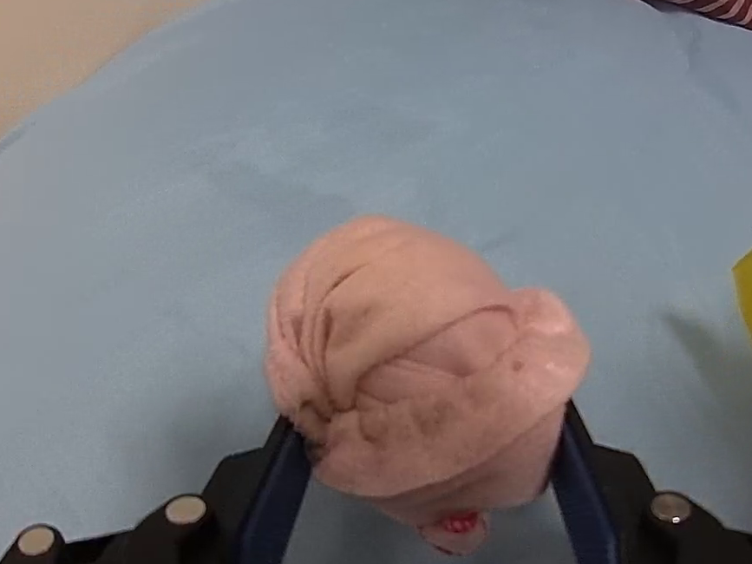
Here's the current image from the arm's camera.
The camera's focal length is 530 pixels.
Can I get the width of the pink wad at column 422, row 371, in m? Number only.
0.067
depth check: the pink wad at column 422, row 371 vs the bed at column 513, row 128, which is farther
bed
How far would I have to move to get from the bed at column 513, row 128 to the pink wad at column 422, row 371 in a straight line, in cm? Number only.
16.5
